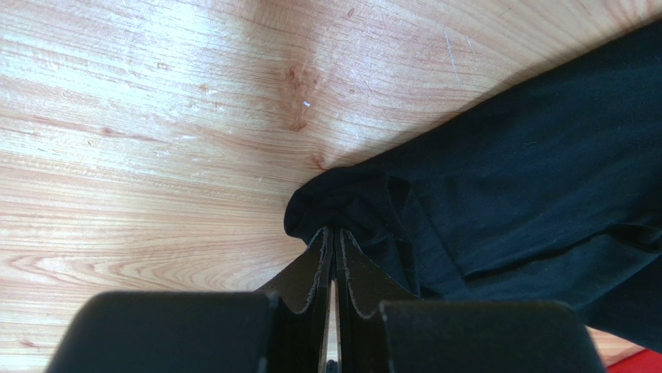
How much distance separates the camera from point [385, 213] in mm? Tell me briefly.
154 millimeters or so.
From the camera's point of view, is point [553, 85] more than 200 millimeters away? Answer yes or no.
no
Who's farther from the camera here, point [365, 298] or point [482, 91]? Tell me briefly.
It's point [482, 91].
